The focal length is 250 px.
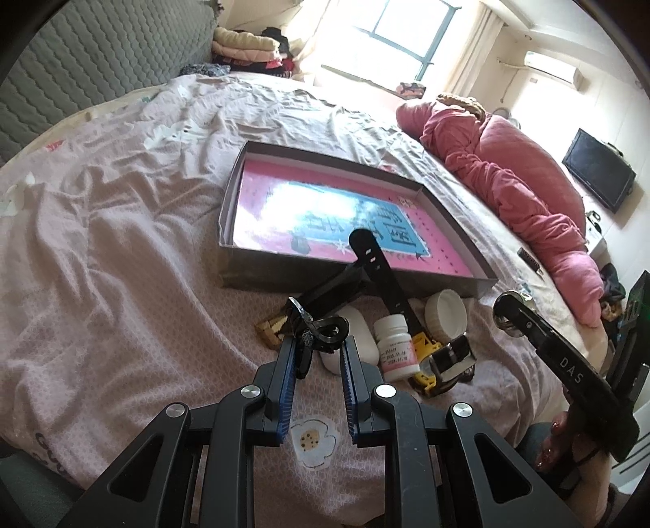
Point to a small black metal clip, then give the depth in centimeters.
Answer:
(321, 330), 11.8 centimeters

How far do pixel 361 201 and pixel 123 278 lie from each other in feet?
0.948

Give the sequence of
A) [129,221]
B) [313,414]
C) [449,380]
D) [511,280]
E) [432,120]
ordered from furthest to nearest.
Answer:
[432,120], [511,280], [129,221], [313,414], [449,380]

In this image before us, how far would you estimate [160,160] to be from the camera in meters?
0.250

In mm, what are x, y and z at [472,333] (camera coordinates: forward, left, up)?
(231, -163, -59)

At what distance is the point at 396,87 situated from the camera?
2.198 m

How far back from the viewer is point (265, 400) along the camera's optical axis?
0.240 feet

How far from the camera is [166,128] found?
1.048ft

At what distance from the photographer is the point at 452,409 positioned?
2.47 inches

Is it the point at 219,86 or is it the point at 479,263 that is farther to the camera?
the point at 219,86

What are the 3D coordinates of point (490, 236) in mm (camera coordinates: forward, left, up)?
(443, -363, 89)

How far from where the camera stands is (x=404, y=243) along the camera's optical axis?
0.934 ft

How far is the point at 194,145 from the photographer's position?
0.307m

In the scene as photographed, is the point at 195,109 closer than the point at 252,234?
No

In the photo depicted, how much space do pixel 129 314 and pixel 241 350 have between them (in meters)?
0.080

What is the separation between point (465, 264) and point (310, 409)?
0.279 metres

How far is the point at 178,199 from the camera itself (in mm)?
222

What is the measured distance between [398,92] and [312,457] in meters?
3.256
